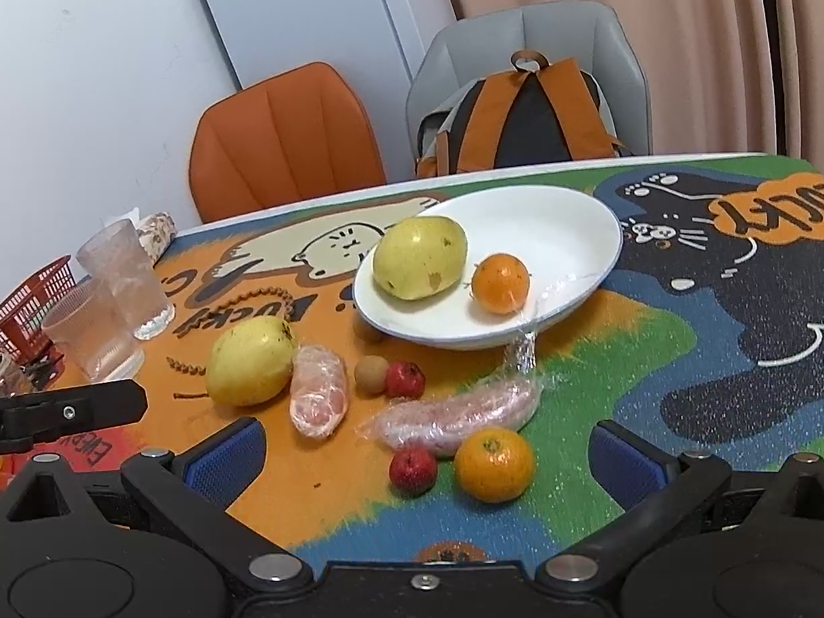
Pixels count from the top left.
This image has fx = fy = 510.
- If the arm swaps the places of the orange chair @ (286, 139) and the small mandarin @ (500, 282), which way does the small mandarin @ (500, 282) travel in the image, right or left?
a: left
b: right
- a: left
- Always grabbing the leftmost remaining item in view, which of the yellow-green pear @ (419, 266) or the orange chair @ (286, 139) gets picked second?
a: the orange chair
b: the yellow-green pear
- b: the yellow-green pear
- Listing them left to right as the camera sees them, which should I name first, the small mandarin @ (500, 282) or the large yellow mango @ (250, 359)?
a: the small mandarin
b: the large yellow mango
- b: the large yellow mango
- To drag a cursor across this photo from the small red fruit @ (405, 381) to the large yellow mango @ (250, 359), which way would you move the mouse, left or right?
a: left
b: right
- a: left
